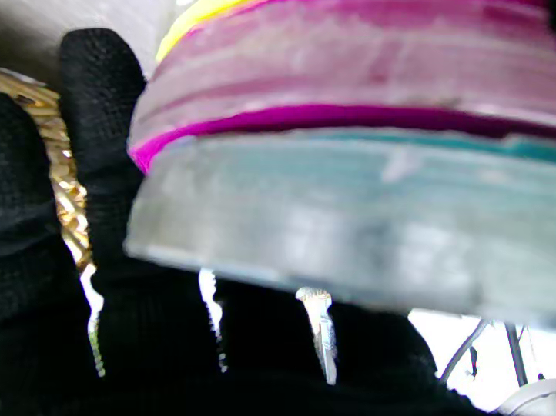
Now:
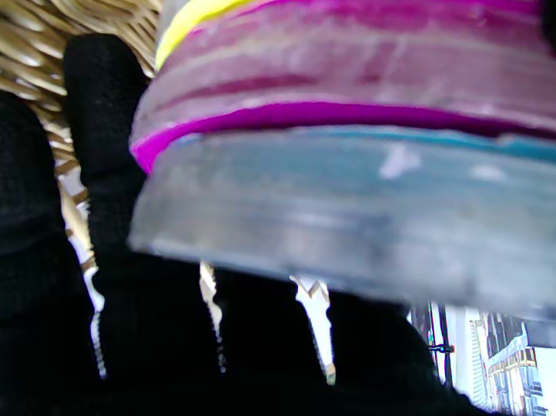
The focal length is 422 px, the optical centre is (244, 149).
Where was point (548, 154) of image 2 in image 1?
moved
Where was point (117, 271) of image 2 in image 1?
on the gripper
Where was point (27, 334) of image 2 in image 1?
on the gripper
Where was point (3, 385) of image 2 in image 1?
on the gripper
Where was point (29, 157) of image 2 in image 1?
on the gripper
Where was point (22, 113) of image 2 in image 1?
on the gripper
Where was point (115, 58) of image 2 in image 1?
on the gripper
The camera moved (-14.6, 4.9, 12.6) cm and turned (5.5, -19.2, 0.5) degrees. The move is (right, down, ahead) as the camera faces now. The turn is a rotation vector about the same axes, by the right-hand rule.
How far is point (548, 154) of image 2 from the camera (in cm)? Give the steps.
Same point in image 1: it moved, so can't triangulate
Depth by eye ~ 5.5 cm
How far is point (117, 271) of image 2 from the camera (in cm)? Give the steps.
Same point in image 1: it moves with the camera, so can't triangulate
Depth by eye ~ 9.2 cm
